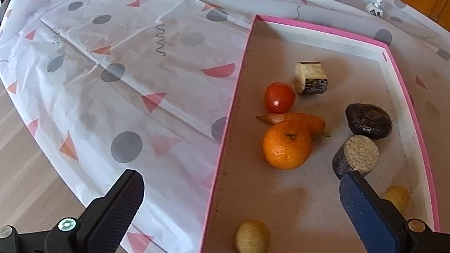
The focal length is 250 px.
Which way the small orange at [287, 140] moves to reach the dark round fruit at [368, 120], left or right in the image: right.
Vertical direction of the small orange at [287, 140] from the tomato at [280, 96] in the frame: down
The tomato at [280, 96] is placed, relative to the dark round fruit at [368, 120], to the left in this shot.
